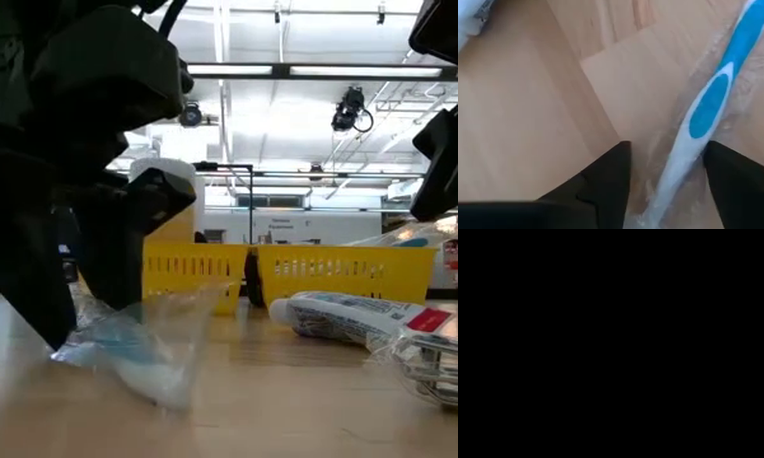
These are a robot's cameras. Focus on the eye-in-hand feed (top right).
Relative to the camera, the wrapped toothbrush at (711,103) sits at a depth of 0.093 m.
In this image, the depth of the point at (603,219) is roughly 0.067 m.
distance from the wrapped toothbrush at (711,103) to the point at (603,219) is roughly 0.057 m
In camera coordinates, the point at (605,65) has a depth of 0.107 m.
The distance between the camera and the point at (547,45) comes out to 0.111 m.
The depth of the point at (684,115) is 0.100 m.
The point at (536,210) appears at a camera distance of 0.037 m.
